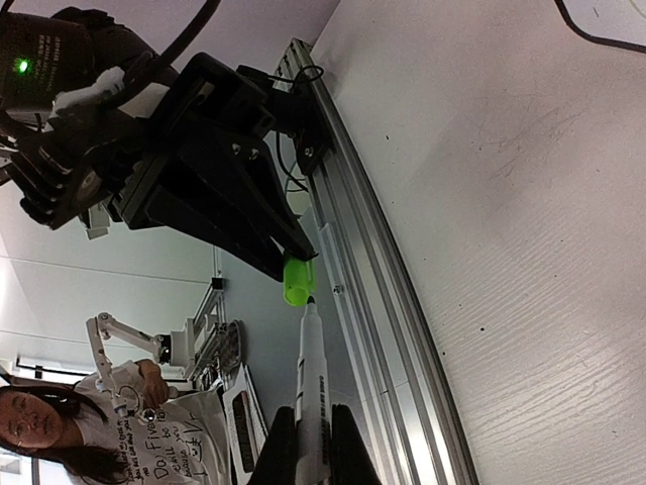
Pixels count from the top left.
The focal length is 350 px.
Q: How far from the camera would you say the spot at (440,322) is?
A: Approximately 26.9 cm.
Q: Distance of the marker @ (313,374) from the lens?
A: 10.6 cm, roughly.
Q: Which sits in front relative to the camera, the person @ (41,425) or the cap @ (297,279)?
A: The closer one is the cap.
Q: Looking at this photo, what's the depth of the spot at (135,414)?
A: Somewhere near 82.9 cm.
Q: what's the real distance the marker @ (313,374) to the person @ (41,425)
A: About 95.4 cm apart.
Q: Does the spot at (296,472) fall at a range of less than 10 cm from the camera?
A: yes
